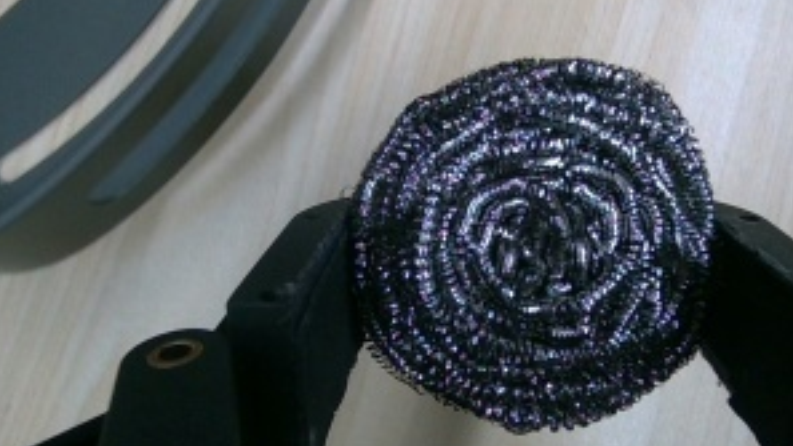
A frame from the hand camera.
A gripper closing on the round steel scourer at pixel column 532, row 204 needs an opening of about 46 mm.
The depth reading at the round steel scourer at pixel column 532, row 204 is 70 mm.
